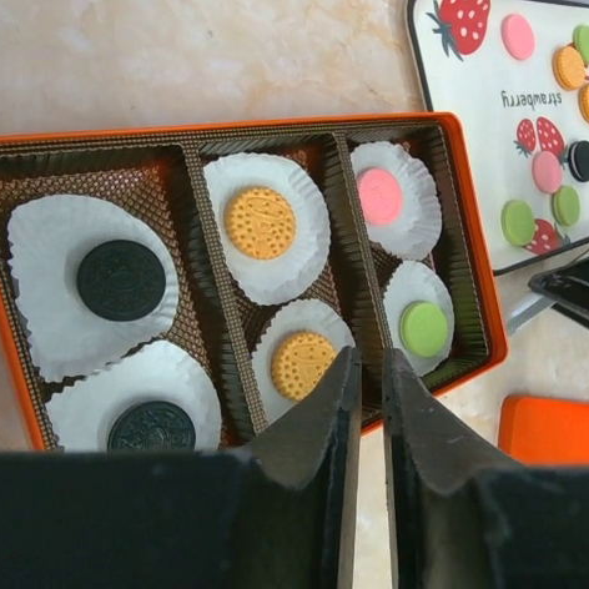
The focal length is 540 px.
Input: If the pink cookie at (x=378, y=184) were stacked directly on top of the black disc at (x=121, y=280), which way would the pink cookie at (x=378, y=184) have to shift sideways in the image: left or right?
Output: Left.
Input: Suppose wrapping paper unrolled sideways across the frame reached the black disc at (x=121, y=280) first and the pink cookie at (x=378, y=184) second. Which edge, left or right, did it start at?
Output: Left.
